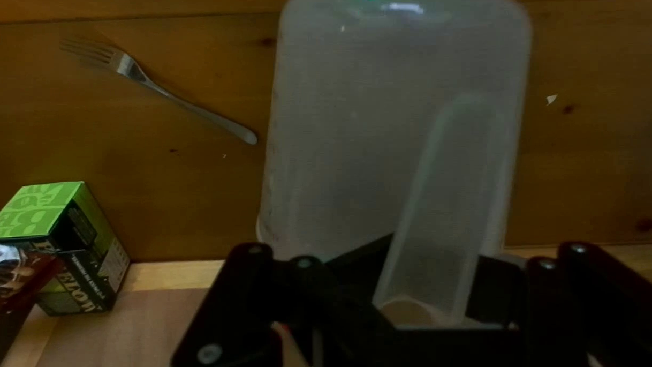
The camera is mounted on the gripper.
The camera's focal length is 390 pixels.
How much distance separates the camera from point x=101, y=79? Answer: 35.9 centimetres
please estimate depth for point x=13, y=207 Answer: 39.9 centimetres
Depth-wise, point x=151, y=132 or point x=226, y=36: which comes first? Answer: point x=226, y=36
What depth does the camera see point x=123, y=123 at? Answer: 38.8 centimetres
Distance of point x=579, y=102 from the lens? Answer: 38.2 centimetres
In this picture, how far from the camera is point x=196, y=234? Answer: 48.5 centimetres
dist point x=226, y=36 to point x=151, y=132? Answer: 13.0 centimetres
